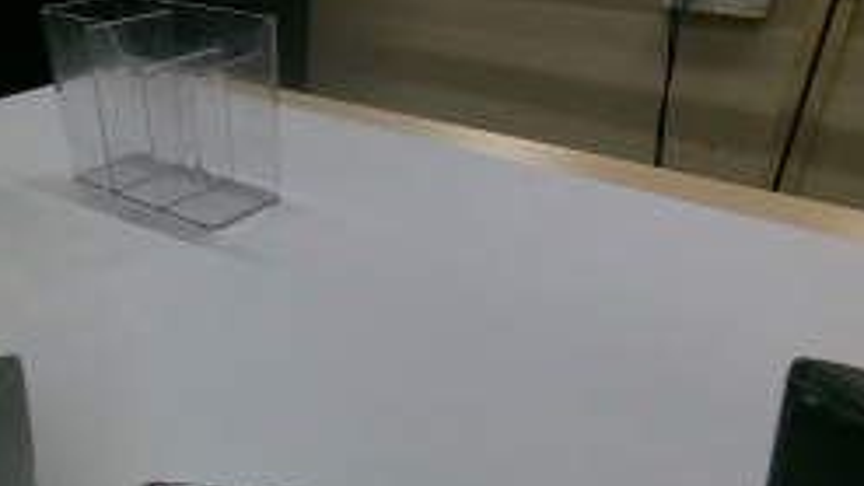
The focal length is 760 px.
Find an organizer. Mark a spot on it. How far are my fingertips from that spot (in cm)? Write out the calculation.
Where the fingertips would meet: pixel (390, 389), depth ≈ 11.2 cm
Organizer: pixel (148, 85), depth ≈ 38.6 cm
Forward = object depth - fingertip depth = 38.6 - 11.2 = 27.4 cm
Right of the fingertips ≈ -10.1 cm
Down from the fingertips ≈ -13.5 cm
Straight-line distance = √(forward² + right² + down²) = √(27.4² + (-10.1)² + (-13.5)²) = 32.2 cm
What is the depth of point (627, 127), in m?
1.475
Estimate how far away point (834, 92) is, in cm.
128.5
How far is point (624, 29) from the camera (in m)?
1.401
